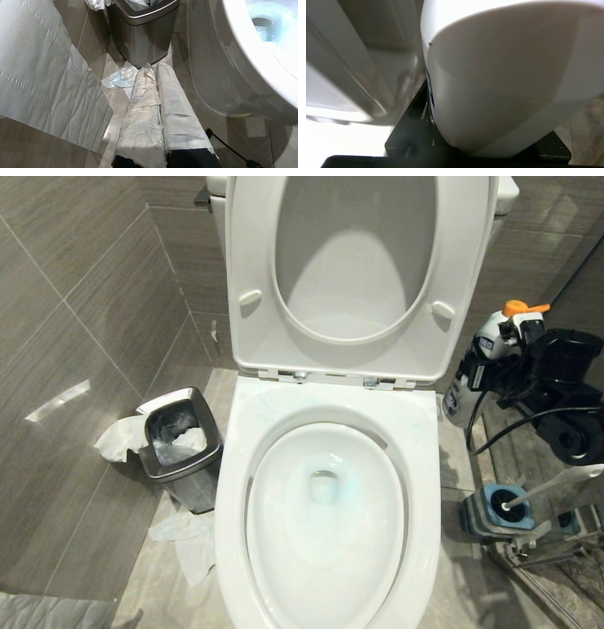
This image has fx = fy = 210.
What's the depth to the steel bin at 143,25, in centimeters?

It's 55.6 cm away.

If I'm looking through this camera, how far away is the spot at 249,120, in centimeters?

It's roughly 75.6 cm from the lens.

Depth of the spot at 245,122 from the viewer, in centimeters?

It's about 75.4 cm away.

